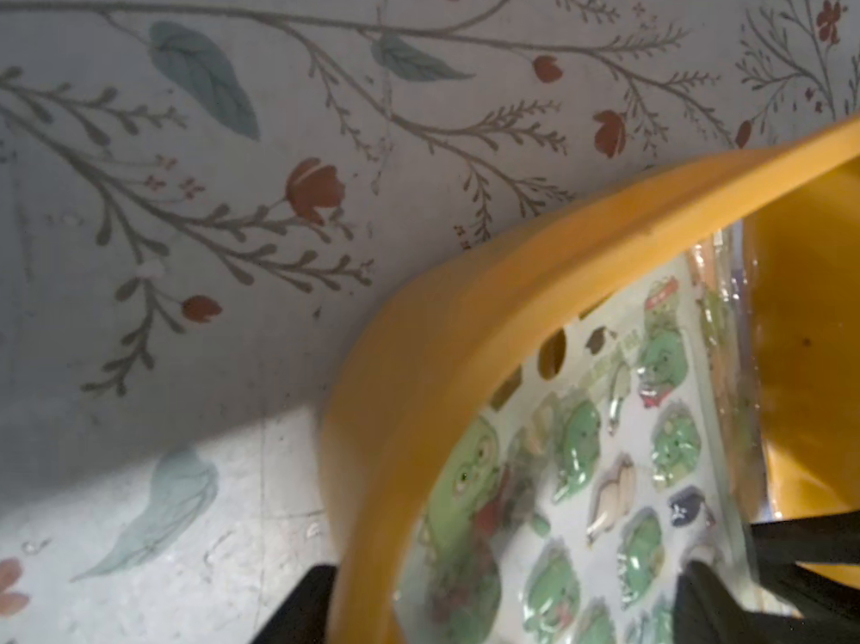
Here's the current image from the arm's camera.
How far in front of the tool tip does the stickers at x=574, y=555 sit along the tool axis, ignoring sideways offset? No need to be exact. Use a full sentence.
Measured along the approach axis, the fingertips are short of the stickers at x=574, y=555 by 19 millimetres.

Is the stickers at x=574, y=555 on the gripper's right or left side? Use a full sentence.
Relative to the end effector, the stickers at x=574, y=555 falls on the right.

